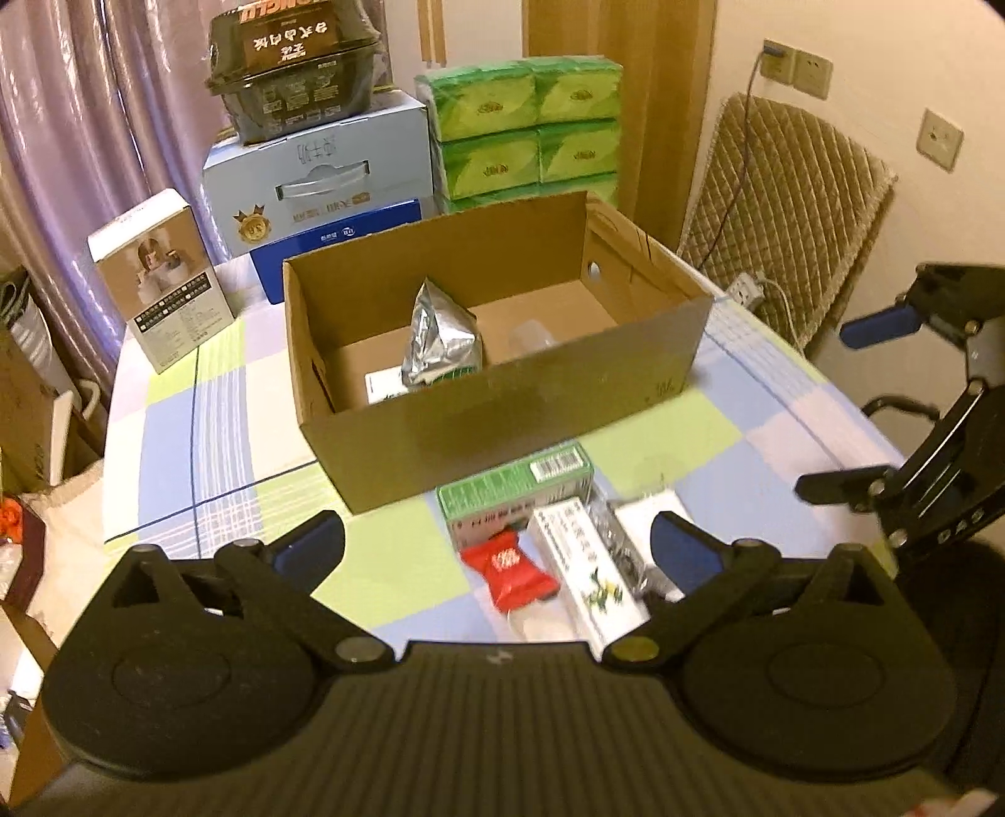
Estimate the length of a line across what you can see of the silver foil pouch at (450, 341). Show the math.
True span ~ 7.1 cm
Edge pixels: (411, 333), (483, 348)
Apparent span = sqrt((483 - 411)**2 + (348 - 333)**2) = 74 px
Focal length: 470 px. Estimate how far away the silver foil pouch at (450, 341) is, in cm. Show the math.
Distance = focal length * true span / apparent span = 470 * 7.1 / 74 = 45.1 cm
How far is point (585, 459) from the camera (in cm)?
34.4
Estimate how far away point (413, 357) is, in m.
0.423
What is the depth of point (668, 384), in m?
0.428
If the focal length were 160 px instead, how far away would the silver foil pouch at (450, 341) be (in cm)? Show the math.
Distance = focal length * true span / apparent span = 160 * 7.1 / 74 = 15.4 cm
